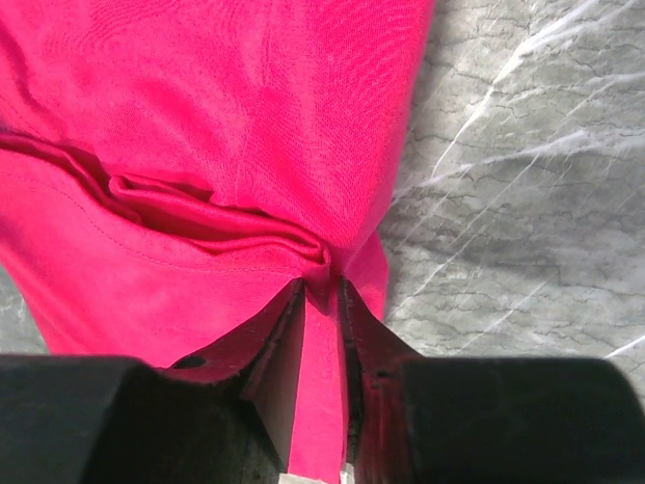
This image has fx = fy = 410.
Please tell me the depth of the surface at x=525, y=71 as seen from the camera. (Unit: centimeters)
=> 12.3cm
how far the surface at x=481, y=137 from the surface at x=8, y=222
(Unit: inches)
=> 9.7in
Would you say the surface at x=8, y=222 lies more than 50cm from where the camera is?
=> Nope
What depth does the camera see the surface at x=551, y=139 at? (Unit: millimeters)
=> 130mm
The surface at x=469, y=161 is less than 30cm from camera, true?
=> Yep
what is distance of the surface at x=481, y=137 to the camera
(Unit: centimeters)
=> 13.8cm
